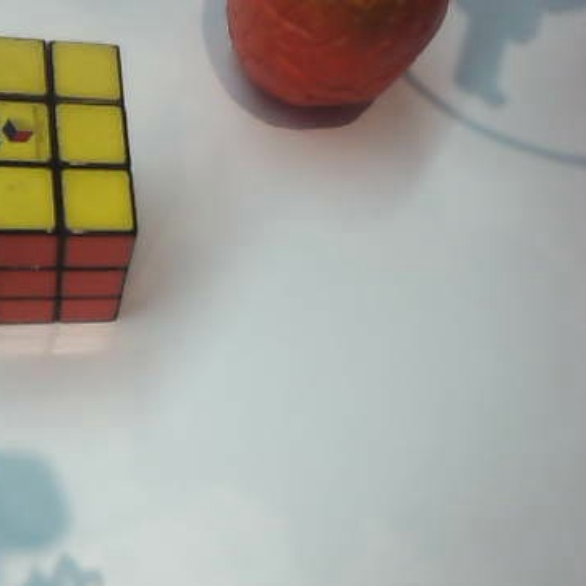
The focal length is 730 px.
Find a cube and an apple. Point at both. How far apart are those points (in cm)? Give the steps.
Cube: at (15, 198), depth ≈ 17.6 cm
Apple: at (313, 52), depth ≈ 23.1 cm
Gap across the image ≈ 10.0 cm
Depth gap = 23.1 - 17.6 = 5.5 cm
Total distance = sqrt(gap across the image^2 + depth gap^2) = sqrt(10.0^2 + 5.5^2) = 11.4 cm
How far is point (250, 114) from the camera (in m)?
0.27
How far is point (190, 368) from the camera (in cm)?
23.6
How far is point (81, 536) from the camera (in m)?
0.21
